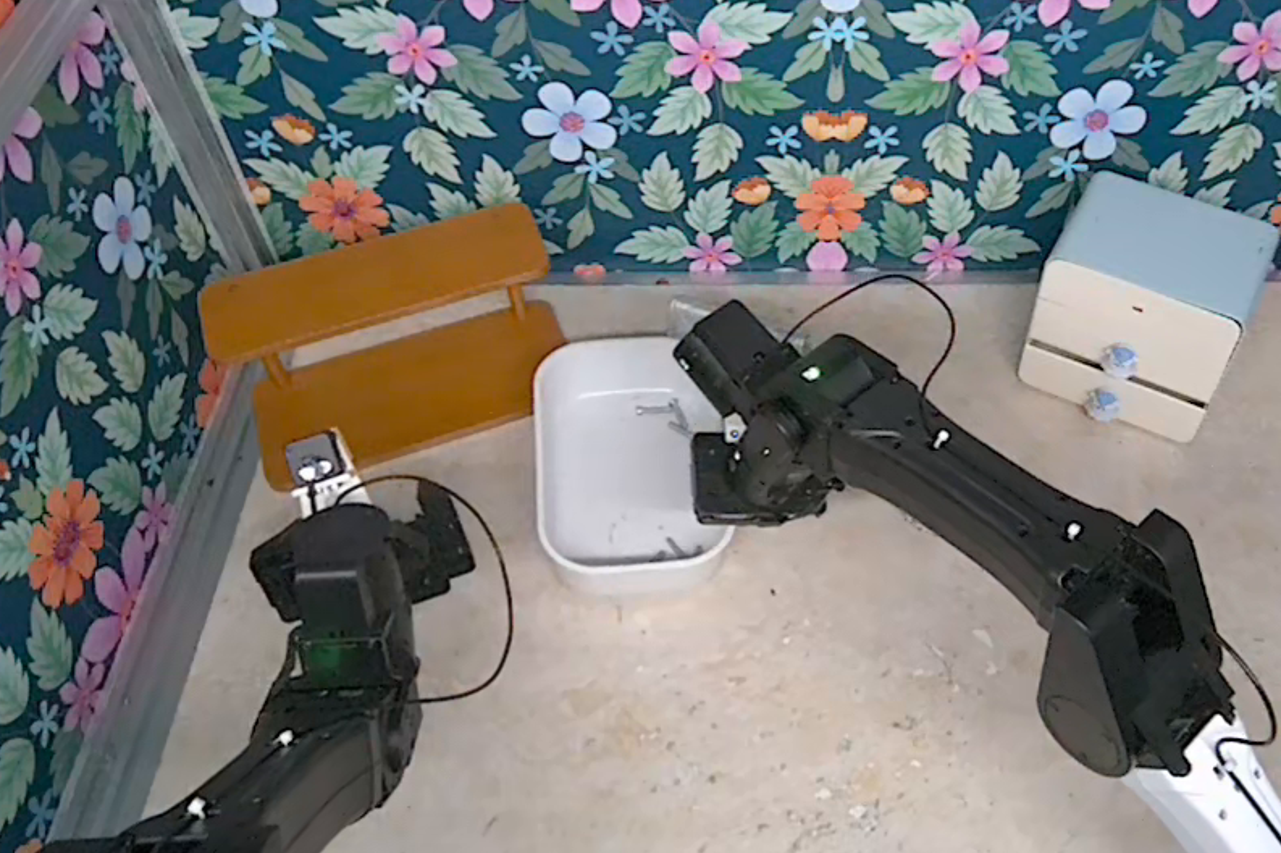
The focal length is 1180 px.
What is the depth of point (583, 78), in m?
1.08
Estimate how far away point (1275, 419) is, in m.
1.11
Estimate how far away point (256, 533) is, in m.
1.03
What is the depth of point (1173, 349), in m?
0.99
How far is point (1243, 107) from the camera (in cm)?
111.2
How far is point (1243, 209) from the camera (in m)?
1.20
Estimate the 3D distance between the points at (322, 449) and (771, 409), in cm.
29.4
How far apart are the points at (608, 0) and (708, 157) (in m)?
0.19
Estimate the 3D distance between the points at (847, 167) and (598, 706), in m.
0.56
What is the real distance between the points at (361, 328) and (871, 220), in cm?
51.0
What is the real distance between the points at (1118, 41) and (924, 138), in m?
0.19
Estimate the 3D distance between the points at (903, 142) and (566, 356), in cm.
38.1
